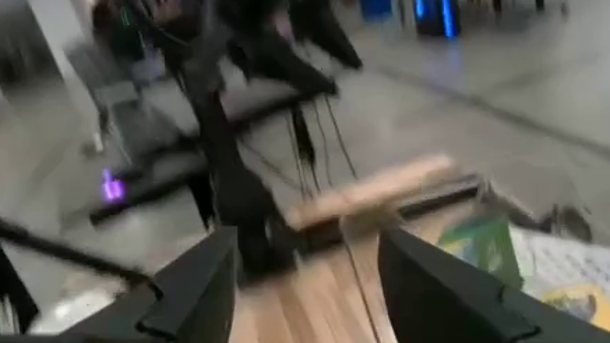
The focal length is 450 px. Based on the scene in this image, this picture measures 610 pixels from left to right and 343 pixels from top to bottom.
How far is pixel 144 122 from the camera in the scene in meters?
1.411

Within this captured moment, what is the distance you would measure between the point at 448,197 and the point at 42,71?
4843 mm

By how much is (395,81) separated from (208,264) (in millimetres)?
4500

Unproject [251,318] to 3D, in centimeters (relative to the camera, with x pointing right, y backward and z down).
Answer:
(-7.7, -64.5, 21.0)

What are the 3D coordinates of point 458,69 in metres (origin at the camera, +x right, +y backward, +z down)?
(1.389, -4.271, -0.937)

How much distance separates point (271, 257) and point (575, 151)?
93.29 inches

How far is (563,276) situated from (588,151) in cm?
247.9

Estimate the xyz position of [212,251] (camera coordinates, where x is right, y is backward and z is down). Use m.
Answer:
(-0.018, -0.088, 0.016)

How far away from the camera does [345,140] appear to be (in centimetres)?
346.8

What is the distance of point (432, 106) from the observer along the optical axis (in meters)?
3.637

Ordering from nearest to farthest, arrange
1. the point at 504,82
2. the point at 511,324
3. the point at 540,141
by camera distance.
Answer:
the point at 511,324 < the point at 540,141 < the point at 504,82

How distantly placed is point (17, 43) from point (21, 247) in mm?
4675

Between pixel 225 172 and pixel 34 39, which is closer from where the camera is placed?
pixel 225 172

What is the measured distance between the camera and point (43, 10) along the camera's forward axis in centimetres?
435.5

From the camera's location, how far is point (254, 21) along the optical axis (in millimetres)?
353

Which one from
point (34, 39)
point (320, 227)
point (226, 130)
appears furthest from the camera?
point (34, 39)

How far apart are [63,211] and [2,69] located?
14.113 feet

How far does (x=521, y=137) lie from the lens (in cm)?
284.1

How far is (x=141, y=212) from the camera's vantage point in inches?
40.72

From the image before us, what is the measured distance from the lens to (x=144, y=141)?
122.9 cm

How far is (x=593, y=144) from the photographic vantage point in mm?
2568

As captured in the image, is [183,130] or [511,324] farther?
[183,130]
